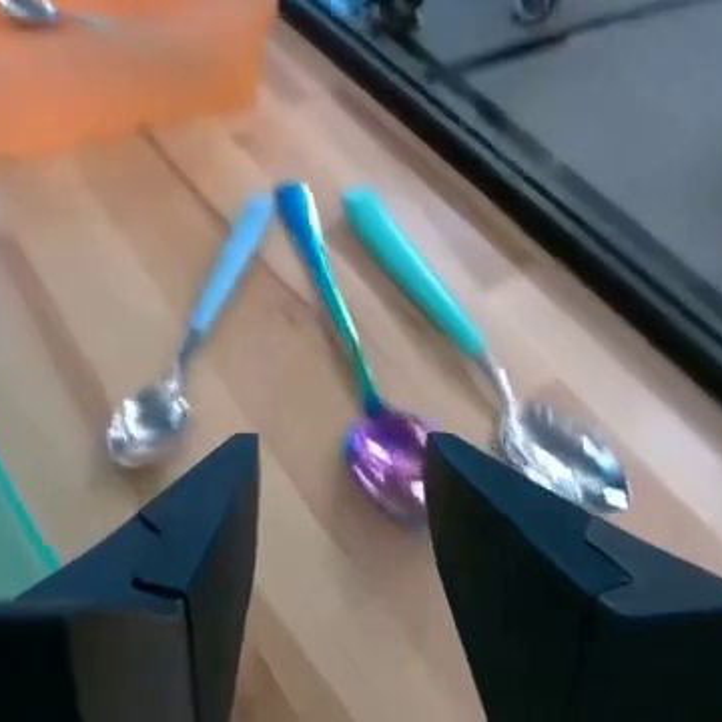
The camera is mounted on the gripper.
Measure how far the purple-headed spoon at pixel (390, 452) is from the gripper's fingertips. 5.6 in
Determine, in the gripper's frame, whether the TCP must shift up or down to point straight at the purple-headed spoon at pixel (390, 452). down
